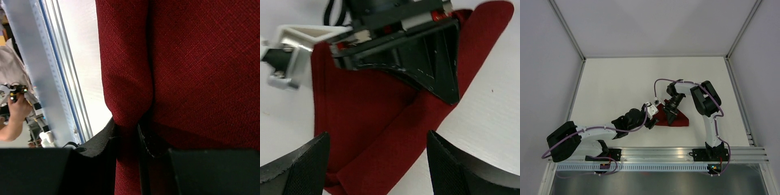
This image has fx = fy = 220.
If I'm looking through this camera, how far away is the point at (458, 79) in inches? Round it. 9 in.
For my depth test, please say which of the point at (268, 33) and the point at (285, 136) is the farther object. The point at (268, 33).
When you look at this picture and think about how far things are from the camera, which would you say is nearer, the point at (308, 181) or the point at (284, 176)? The point at (284, 176).
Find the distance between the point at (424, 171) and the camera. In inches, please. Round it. 9 in.
